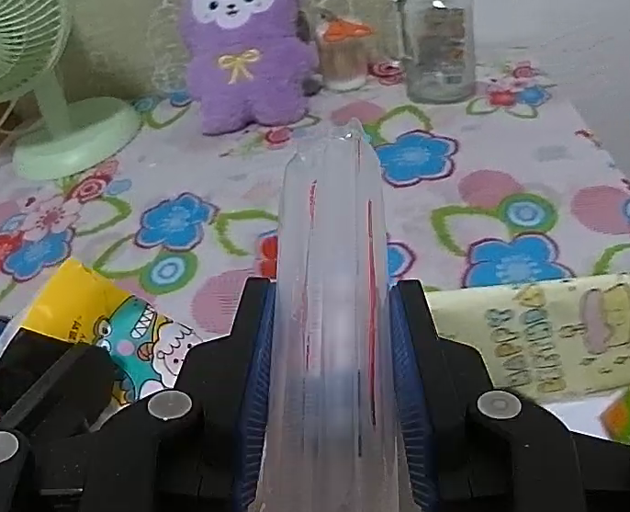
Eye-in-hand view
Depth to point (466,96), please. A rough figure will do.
Somewhere near 22 in.
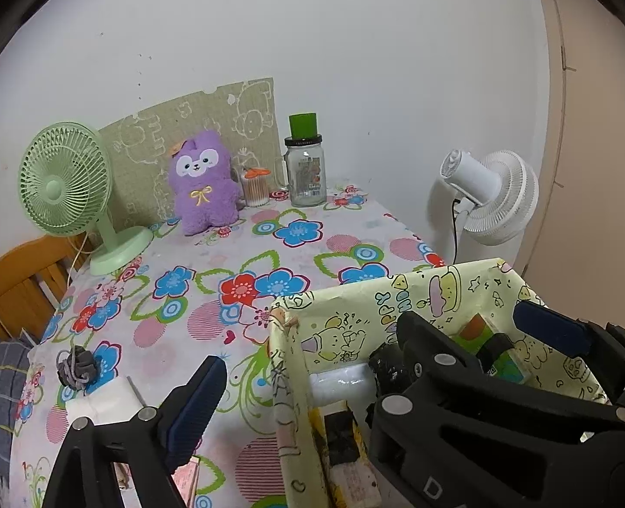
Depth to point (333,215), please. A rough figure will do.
Somewhere near 20 in.
